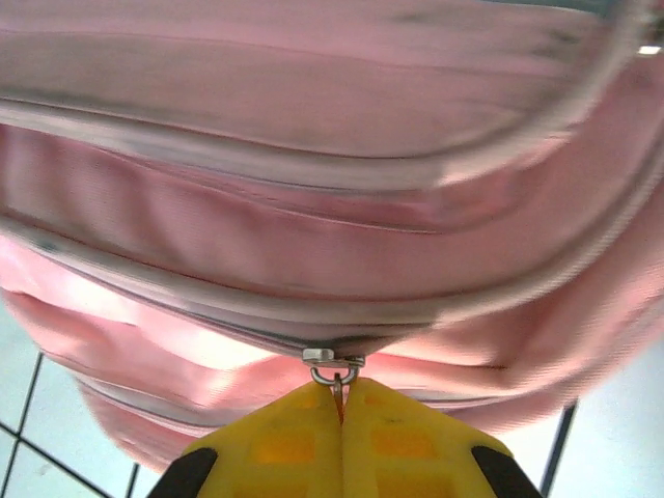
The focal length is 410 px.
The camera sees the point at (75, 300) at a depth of 146 mm.
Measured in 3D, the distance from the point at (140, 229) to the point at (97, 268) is 18 mm.
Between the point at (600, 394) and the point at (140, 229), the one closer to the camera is the point at (140, 229).
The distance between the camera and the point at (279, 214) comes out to 118 mm.
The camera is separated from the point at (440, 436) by 66 mm.
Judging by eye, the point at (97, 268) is 126 mm from the camera.
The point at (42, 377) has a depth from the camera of 271 mm.
